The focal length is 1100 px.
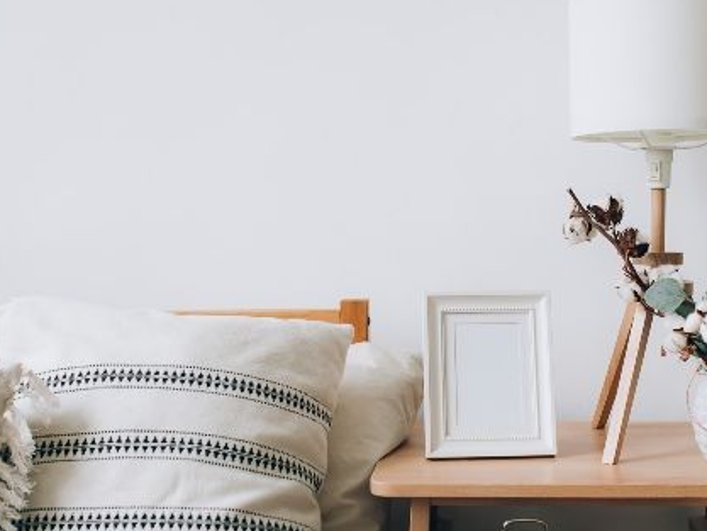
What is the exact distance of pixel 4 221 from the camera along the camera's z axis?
2.04 m

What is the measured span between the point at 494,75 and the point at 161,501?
952mm

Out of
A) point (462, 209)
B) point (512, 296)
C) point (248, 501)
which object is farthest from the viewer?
point (462, 209)

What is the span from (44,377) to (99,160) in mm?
642

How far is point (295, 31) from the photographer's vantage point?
6.39 ft

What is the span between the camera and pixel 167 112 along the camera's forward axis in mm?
1984

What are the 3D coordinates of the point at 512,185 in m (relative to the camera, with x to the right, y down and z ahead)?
(0.28, -0.14, 1.89)

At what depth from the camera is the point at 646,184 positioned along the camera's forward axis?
1853 mm

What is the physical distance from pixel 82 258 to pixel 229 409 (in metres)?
0.72

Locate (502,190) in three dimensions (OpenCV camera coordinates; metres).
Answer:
(0.26, -0.13, 1.90)

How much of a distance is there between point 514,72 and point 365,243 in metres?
0.39

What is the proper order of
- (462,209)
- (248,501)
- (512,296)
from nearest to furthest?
(248,501)
(512,296)
(462,209)

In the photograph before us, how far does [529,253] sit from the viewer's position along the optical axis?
190cm

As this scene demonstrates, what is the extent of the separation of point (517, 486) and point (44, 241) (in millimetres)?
1041

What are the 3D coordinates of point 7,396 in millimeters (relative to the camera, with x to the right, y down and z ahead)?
(-422, 160, 1364)

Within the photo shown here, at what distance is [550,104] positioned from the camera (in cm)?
188

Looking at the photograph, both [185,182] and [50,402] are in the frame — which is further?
[185,182]

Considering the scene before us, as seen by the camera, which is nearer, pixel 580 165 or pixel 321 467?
pixel 321 467

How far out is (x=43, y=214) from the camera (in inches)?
79.8

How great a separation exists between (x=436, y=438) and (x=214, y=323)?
36cm

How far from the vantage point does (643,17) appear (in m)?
1.52

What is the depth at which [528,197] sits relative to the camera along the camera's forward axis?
189 centimetres

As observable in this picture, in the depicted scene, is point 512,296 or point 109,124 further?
point 109,124
